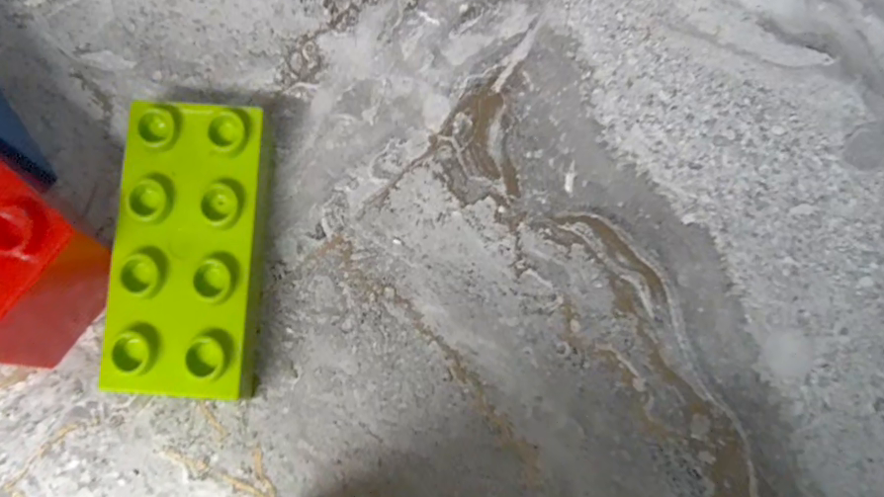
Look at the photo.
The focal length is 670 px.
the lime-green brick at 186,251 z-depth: 15 centimeters.
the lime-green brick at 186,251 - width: 3 centimeters.
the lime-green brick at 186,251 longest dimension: 6 centimeters.
